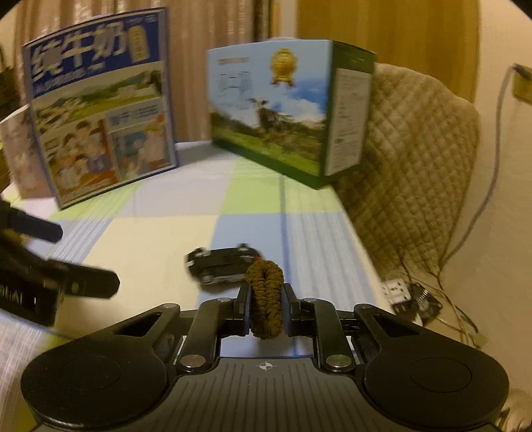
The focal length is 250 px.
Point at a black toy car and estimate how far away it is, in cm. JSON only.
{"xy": [223, 266], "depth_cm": 19.9}
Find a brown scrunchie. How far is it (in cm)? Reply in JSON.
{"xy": [265, 296], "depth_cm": 12.9}
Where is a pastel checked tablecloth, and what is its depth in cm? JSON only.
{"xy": [160, 239], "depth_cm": 25.5}
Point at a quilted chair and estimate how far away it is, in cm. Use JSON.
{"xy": [409, 160], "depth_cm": 48.5}
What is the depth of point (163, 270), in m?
0.22
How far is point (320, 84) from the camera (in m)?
0.26
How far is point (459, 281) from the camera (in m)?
0.56
